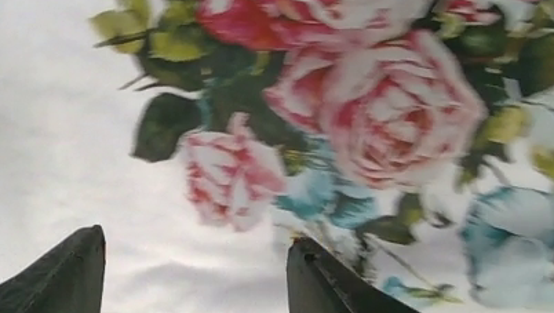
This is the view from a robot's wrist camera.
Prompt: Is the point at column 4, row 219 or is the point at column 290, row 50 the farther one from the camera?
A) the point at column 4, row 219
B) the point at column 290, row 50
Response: A

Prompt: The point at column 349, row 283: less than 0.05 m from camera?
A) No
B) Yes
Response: A

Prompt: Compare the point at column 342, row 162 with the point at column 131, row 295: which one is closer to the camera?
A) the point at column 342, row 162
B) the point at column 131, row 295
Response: A

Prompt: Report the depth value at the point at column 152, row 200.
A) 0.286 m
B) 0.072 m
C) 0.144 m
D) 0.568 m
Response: A

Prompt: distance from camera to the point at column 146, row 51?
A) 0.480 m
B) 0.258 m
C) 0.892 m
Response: B

